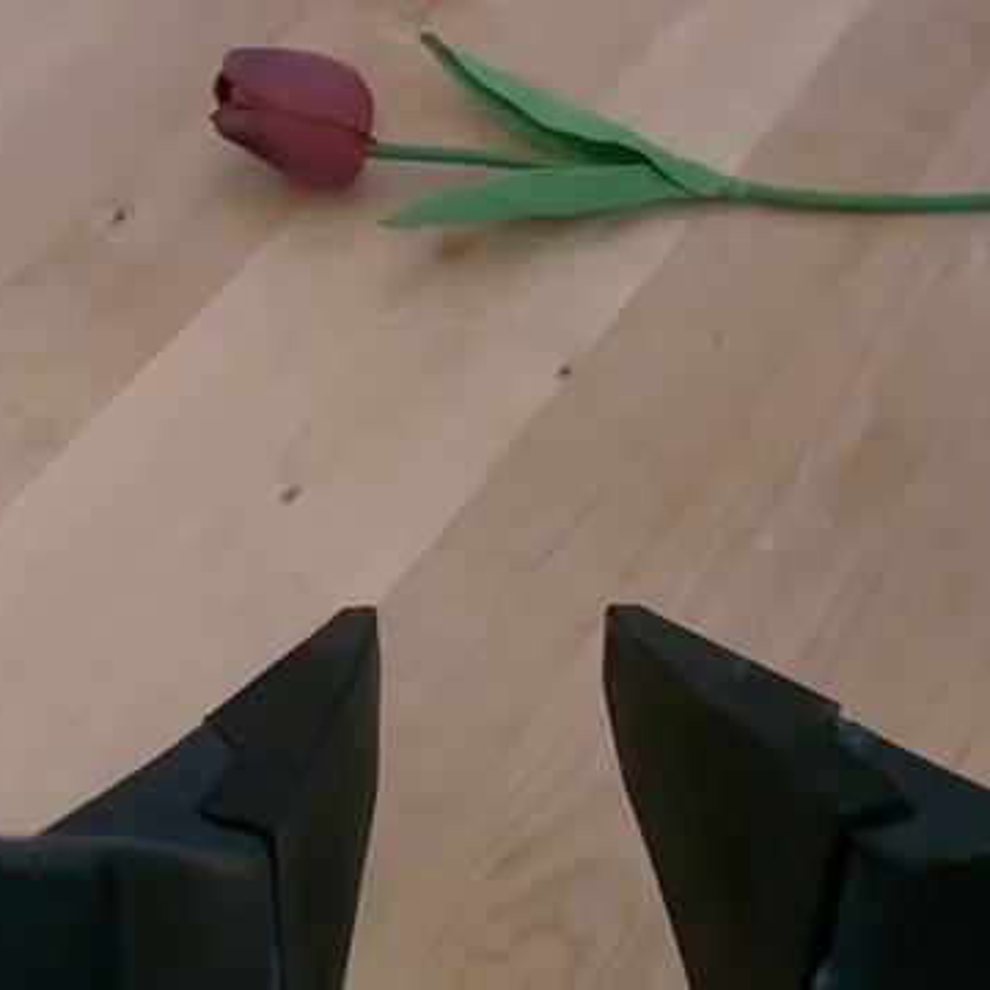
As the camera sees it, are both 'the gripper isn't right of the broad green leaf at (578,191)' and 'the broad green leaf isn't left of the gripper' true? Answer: yes
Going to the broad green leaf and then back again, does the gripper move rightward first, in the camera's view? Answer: yes
